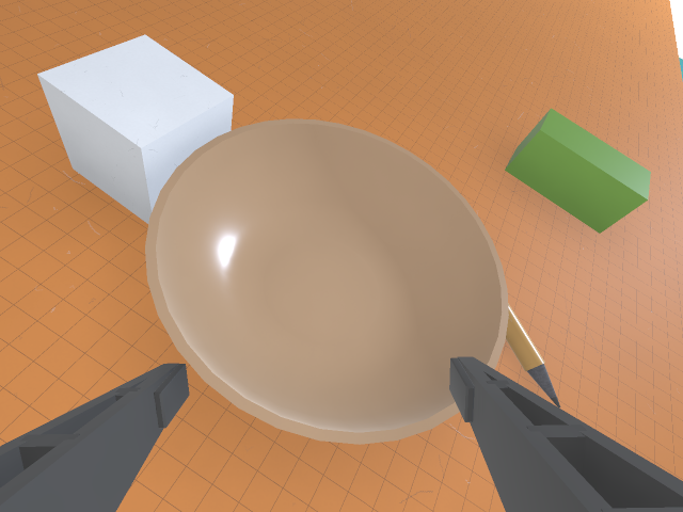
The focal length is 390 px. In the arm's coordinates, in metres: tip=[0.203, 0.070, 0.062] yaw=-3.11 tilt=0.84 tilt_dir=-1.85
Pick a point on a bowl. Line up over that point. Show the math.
Bowl: pixel (324, 280)
Where the gripper would land, going straight down: (301, 395)
Error right in the picture ≈ 0.011 m
Error up in the picture ≈ 0.053 m
Picture right, in the arm's axes = (cos(yaw), sin(yaw)) = (cos(-3.11), sin(-3.11)) = (-1.000, -0.032)
Picture up, in the arm's axes = (-sin(yaw), cos(yaw)) = (0.032, -1.000)
Move = error right · picture right + error up · picture up = 0.011 · (-1.000, -0.032) + 0.053 · (0.032, -1.000) = (-0.009, -0.053) m
Goal = tip + move = (0.203, 0.070) + (-0.009, -0.053) = (0.194, 0.017) m
Length of the move = √((-0.009)² + (-0.053)²) = 0.054 m
Lined up already (within 0.02 m)? 0.054 ≥ 0.02, so no
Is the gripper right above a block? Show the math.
Block: pixel (580, 172)
Where the gripper would land, going straight down: (301, 395)
Error right in the picture ≈ 0.168 m
Error up in the picture ≈ 0.141 m
Picture right, in the arm's axes = (cos(yaw), sin(yaw)) = (cos(-3.11), sin(-3.11)) = (-1.000, -0.032)
Picture up, in the arm's axes = (-sin(yaw), cos(yaw)) = (0.032, -1.000)
Move = error right · picture right + error up · picture up = 0.168 · (-1.000, -0.032) + 0.141 · (0.032, -1.000) = (-0.163, -0.146) m
Goal = tip + move = (0.203, 0.070) + (-0.163, -0.146) = (0.040, -0.076) m
Length of the move = √((-0.163)² + (-0.146)²) = 0.219 m
Lined up (within 0.02 m)? 0.219 ≥ 0.02, so no
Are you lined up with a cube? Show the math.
Cube: pixel (133, 117)
Where the gripper would land, going straight down: (301, 395)
Error right in the picture ≈ -0.069 m
Error up in the picture ≈ 0.083 m
Picture right, in the arm's axes = (cos(yaw), sin(yaw)) = (cos(-3.11), sin(-3.11)) = (-1.000, -0.032)
Picture up, in the arm's axes = (-sin(yaw), cos(yaw)) = (0.032, -1.000)
Move = error right · picture right + error up · picture up = -0.069 · (-1.000, -0.032) + 0.083 · (0.032, -1.000) = (0.072, -0.081) m
Goal = tip + move = (0.203, 0.070) + (0.072, -0.081) = (0.275, -0.011) m
Length of the move = √(0.072² + (-0.081)²) = 0.108 m
Lined up (within 0.02 m)? 0.108 ≥ 0.02, so no
